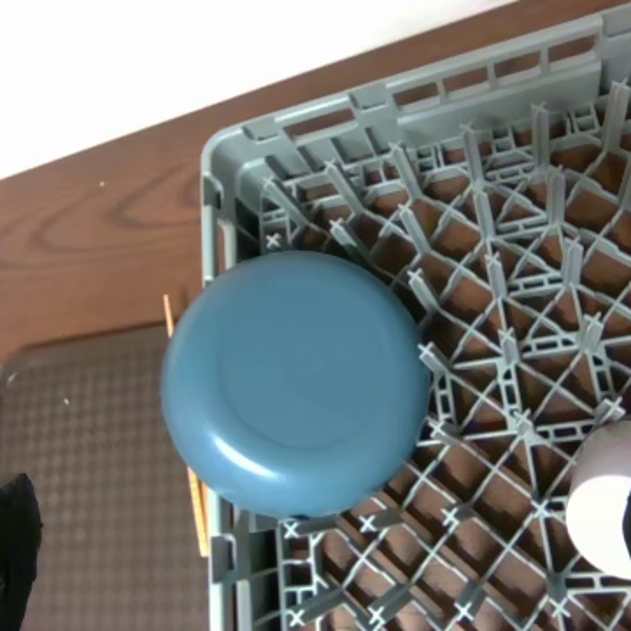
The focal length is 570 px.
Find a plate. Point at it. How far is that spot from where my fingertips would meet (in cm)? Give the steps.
Where the fingertips would meet: at (335, 521), depth ≈ 9.5 cm
Plate: at (291, 386), depth ≈ 37.9 cm
Forward = object depth - fingertip depth = 37.9 - 9.5 = 28.4 cm
Right of the fingertips ≈ -2.9 cm
Down from the fingertips ≈ 1.4 cm
Total distance = √(forward² + right² + down²) = √(28.4² + (-2.9)² + 1.4²) = 28.6 cm
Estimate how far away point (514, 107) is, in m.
0.462
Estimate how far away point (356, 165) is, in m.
0.516
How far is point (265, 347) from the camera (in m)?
0.385
